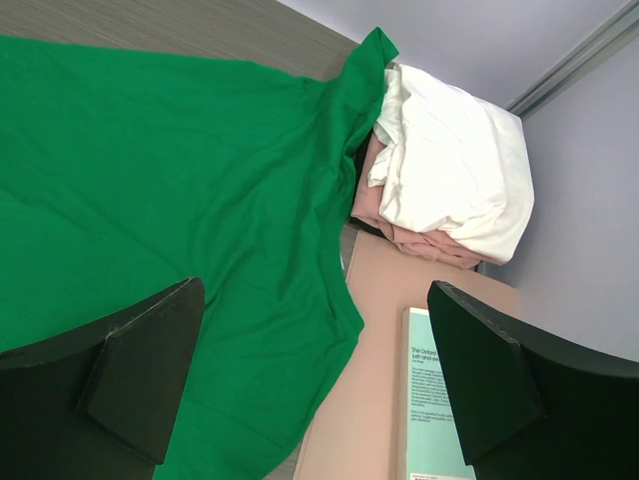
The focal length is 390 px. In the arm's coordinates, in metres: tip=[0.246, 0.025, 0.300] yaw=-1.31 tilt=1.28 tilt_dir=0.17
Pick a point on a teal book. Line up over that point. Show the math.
Teal book: at (429, 449)
Spot straight below the gripper: (229, 357)
Gap right in the picture ≈ 0.212 m
Gap up in the picture ≈ -0.088 m
Picture right, in the arm's axes = (cos(yaw), sin(yaw)) = (cos(-1.31), sin(-1.31)) = (0.258, -0.966)
Picture up, in the arm's axes = (-sin(yaw), cos(yaw)) = (0.966, 0.258)
Move = gap right × picture right + gap up × picture up = 0.212 × (0.258, -0.966) + (-0.088) × (0.966, 0.258) = (-0.030, -0.227) m
Goal = tip + move = (0.246, 0.025) + (-0.030, -0.227) = (0.216, -0.202) m
Distance to move = √((-0.030)² + (-0.227)²) = 0.229 m
Already lined up (within 0.02 m)? 0.229 ≥ 0.02, so no
